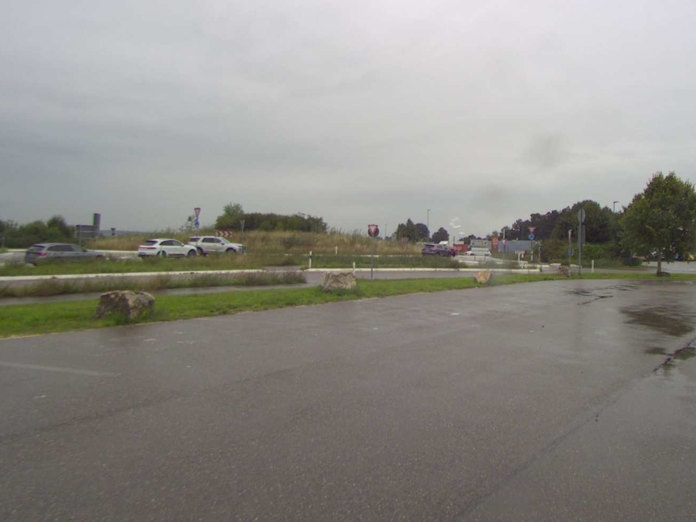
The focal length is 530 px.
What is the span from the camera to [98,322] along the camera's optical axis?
8335 mm

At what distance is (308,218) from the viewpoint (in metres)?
75.1

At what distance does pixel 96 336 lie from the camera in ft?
23.9

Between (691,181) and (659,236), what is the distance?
10.5ft

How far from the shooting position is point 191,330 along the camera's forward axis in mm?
7878

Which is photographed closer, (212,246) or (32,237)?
(212,246)

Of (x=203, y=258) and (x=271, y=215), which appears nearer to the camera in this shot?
(x=203, y=258)

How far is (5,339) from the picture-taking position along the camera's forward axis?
7103 millimetres

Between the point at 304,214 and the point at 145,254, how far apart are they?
132 ft

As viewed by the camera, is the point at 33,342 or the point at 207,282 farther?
the point at 207,282

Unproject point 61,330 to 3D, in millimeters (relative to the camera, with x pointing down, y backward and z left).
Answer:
(932, -7818, 4007)

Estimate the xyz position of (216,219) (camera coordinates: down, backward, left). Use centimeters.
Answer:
(-521, -6975, 1694)

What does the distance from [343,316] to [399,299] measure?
8.78 feet

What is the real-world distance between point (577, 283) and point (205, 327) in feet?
43.1

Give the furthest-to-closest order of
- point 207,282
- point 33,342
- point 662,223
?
point 662,223 → point 207,282 → point 33,342

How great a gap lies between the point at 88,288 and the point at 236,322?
15395 millimetres

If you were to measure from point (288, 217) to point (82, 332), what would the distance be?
62.8 m

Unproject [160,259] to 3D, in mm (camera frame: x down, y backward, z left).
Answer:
(-91, -35098, 12015)

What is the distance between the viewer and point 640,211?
2772 cm

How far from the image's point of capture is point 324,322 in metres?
8.77

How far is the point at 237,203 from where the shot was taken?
76.8 meters

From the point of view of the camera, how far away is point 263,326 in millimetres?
8326

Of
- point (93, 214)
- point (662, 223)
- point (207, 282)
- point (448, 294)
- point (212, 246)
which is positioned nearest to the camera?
point (448, 294)
